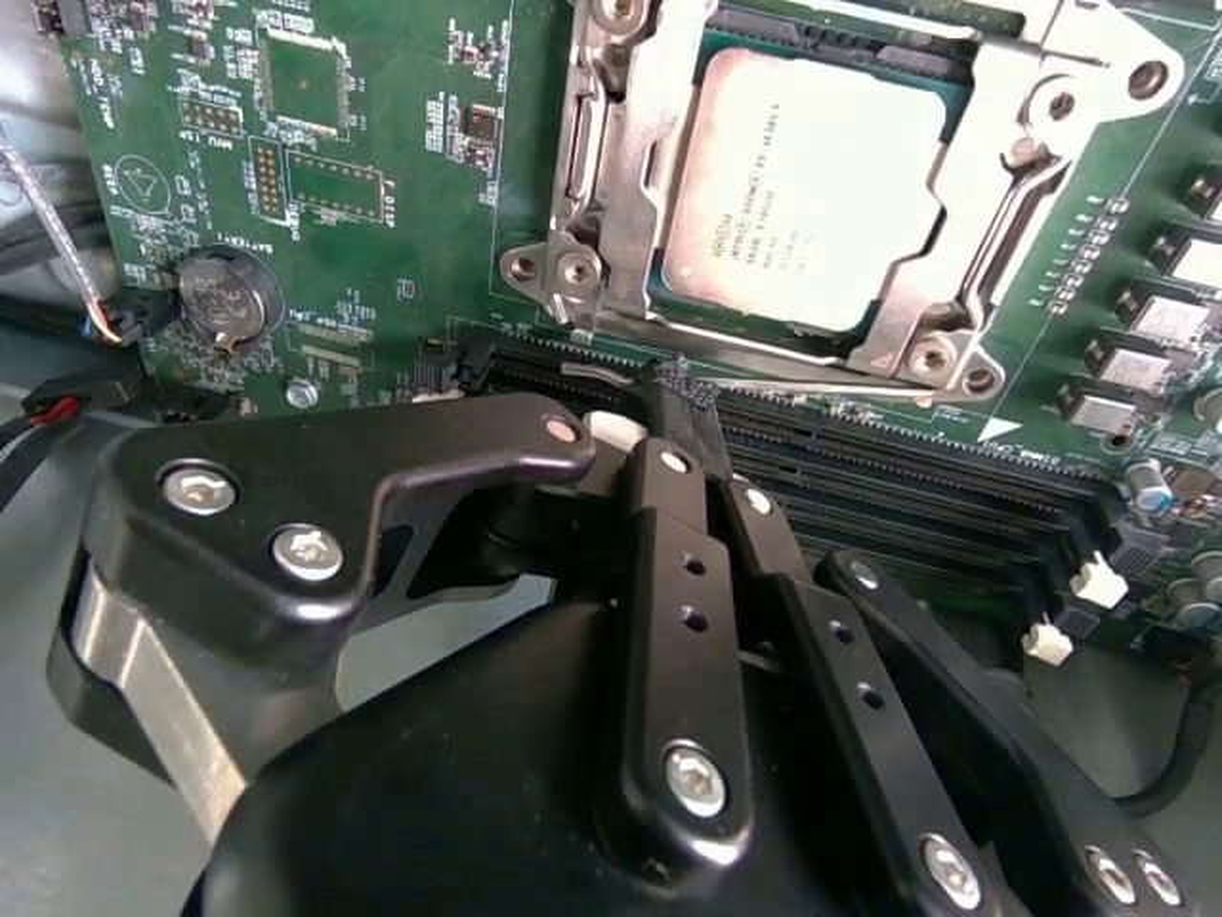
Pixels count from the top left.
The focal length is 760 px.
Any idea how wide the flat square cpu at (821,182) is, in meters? 0.043 meters wide.
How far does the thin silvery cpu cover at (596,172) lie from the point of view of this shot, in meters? Depth: 0.135 meters.
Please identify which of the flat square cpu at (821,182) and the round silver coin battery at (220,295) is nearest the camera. The flat square cpu sits closer.
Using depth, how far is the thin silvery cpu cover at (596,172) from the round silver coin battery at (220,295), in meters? Around 0.091 meters.
